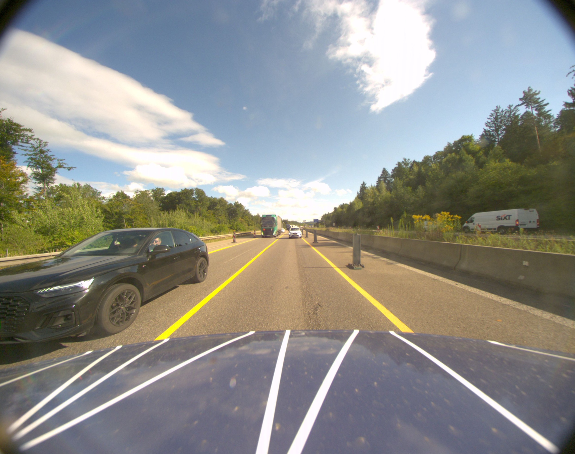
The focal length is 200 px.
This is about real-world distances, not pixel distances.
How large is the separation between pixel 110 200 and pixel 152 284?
197 feet

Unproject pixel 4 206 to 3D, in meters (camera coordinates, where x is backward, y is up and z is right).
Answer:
(-28.98, 3.27, -40.74)

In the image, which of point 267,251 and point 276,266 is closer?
point 276,266

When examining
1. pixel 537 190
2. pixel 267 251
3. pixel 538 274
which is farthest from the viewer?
pixel 537 190

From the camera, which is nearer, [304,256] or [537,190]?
[304,256]

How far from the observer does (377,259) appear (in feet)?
31.4

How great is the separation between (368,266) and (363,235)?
28.4 ft

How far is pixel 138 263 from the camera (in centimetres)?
373

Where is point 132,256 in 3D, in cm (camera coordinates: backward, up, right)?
(-416, -56, -322)

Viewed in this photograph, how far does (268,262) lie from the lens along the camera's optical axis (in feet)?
31.9

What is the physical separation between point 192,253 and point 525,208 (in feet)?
113

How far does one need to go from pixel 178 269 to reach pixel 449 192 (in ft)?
135

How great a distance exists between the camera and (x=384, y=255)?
11.1 m

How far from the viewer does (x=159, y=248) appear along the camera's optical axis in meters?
4.76

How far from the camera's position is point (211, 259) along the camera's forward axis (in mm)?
11230

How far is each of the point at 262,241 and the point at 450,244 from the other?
18912 millimetres

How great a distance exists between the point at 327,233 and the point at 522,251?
2710 cm

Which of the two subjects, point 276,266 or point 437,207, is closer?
point 276,266

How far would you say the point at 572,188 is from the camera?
65.6 ft

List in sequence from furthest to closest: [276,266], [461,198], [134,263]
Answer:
[461,198] → [276,266] → [134,263]

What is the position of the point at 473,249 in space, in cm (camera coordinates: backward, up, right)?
(-658, -64, 603)

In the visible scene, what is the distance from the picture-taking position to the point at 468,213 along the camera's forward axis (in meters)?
30.8

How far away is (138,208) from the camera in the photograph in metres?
57.1
